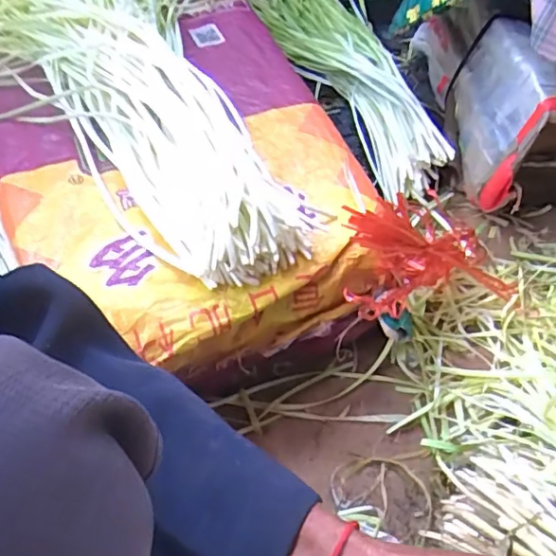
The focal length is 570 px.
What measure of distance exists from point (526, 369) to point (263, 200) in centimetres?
36.3

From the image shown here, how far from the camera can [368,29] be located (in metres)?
1.017

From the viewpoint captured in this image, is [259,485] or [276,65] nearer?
[259,485]

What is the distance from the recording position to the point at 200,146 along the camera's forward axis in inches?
22.33

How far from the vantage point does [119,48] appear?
0.628 meters

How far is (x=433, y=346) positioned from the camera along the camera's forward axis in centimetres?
67.4

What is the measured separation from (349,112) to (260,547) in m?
0.799

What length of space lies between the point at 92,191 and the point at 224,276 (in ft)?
0.594

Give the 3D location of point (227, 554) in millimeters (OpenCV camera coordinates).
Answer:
(-21, 115, 244)

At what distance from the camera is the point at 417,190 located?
2.740ft

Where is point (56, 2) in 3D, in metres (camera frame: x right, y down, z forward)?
(-0.276, -0.345, 0.721)

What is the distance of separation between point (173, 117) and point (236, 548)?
441 mm

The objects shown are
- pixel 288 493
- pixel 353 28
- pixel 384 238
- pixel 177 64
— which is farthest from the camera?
pixel 353 28

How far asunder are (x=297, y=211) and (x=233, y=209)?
0.063m

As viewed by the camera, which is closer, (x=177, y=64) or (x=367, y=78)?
(x=177, y=64)

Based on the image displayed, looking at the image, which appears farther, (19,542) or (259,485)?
(259,485)

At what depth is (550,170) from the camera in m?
0.755

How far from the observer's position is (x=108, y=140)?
65.4cm

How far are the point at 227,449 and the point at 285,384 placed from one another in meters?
0.379

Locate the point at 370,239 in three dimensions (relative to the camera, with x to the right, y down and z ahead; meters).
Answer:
(0.093, -0.039, 0.564)

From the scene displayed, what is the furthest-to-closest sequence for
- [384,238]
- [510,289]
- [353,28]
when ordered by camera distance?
[353,28]
[510,289]
[384,238]

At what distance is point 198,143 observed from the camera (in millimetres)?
567

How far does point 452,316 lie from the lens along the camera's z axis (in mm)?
704
